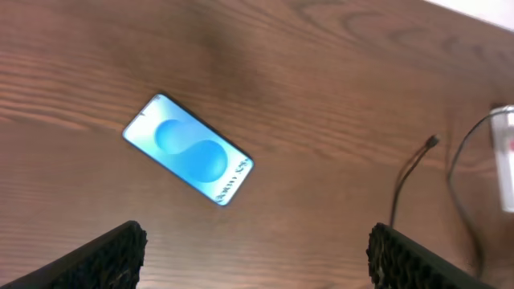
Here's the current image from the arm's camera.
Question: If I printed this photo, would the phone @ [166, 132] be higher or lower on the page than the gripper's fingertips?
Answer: higher

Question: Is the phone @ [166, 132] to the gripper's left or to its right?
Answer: left

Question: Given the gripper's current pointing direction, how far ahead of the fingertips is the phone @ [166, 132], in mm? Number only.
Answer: 231

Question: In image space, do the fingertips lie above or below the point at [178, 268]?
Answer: above

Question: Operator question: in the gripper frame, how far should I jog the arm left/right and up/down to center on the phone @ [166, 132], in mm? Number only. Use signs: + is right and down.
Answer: -116, 57

